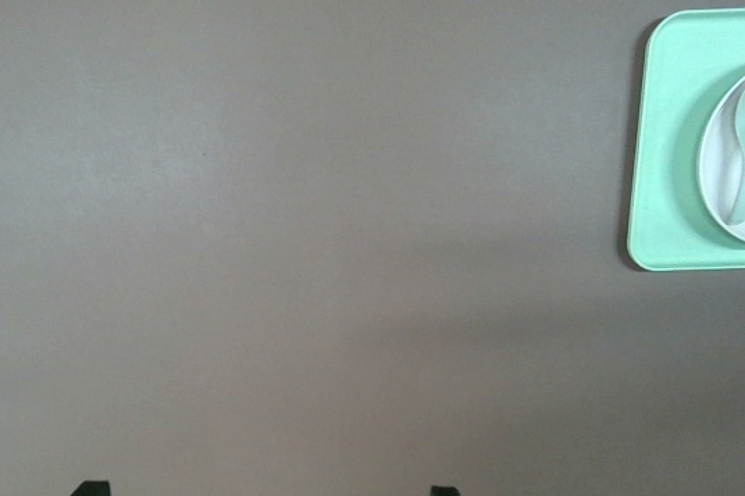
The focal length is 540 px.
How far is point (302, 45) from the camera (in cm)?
55.8
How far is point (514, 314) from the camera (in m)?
0.617
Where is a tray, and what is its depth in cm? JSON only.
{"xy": [694, 64], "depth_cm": 56.0}
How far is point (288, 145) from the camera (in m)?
0.579
